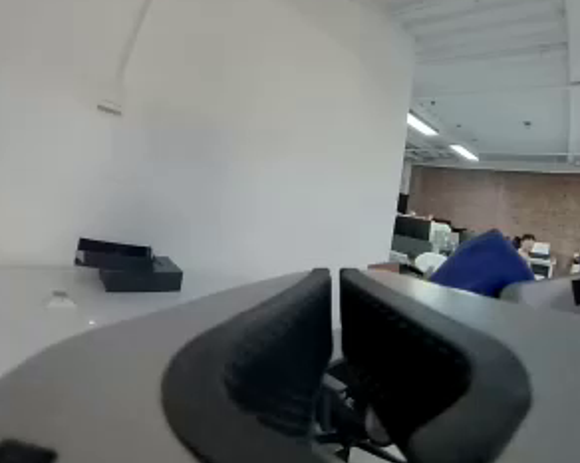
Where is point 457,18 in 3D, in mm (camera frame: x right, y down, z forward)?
(1255, -1505, 1619)

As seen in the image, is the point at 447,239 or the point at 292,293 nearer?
the point at 292,293

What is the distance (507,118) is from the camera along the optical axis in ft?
10.79

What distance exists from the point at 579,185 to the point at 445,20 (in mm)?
4475

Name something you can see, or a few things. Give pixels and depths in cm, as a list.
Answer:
- black box [130,267]: 91.5 cm

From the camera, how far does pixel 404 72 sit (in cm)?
198.8

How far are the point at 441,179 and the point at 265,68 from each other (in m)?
4.73

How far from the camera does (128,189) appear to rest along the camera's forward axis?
102.2 centimetres

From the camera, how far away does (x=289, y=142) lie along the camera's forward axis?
1.42 meters

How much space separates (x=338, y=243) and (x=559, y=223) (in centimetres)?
497.1

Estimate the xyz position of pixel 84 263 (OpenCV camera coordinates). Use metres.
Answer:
(-0.587, 0.123, 0.831)

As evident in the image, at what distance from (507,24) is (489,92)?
49.75 inches

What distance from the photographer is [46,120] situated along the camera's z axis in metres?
0.79

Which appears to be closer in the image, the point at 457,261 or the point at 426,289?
the point at 426,289

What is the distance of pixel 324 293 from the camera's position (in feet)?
0.37

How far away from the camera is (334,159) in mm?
1664

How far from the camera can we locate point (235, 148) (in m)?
1.25

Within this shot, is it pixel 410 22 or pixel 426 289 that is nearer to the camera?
pixel 426 289
